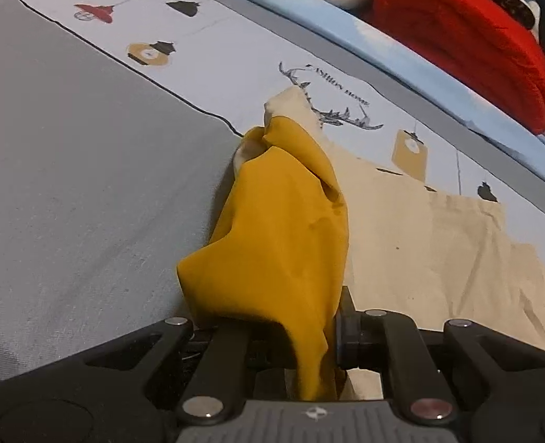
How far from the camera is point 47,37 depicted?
1.327ft

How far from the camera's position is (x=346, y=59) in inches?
27.36

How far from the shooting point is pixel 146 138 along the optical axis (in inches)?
14.72

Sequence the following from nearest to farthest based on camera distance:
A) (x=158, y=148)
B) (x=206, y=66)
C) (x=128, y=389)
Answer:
(x=128, y=389) < (x=158, y=148) < (x=206, y=66)

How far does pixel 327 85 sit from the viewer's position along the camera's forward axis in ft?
1.93

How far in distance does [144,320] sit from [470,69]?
89.9 cm

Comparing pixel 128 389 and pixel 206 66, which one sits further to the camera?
pixel 206 66

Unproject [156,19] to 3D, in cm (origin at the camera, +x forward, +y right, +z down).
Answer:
(52.5, -18.7, -30.7)

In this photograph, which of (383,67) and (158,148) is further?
(383,67)

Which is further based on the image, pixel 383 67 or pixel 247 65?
pixel 383 67

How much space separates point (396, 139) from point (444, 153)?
0.11 meters

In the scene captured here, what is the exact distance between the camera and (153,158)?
362mm

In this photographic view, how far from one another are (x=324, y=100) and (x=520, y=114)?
622 millimetres

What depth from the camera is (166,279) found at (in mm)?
293

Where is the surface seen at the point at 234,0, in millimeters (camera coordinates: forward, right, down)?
(681, -87, -433)

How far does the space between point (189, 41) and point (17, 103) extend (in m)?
0.28

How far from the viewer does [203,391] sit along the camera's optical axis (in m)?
0.07

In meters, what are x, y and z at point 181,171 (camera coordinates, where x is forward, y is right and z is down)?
(0.366, -0.088, -0.047)

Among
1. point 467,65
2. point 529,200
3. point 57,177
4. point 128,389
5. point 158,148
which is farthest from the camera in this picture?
point 467,65

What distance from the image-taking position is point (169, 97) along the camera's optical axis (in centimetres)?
42.6

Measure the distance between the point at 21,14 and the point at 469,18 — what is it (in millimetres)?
882

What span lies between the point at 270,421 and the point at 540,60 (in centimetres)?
106.0

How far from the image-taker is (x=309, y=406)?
64 millimetres
